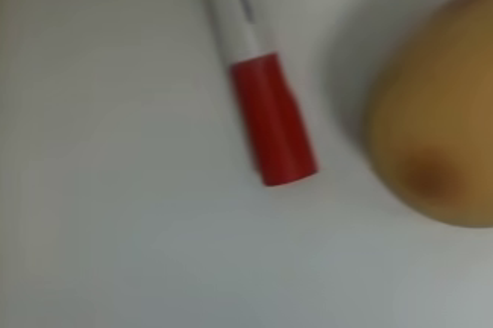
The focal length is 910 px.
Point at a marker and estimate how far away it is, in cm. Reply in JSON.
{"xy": [269, 107], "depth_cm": 26.7}
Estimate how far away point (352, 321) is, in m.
0.298
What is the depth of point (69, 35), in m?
0.272
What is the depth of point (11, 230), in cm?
28.4
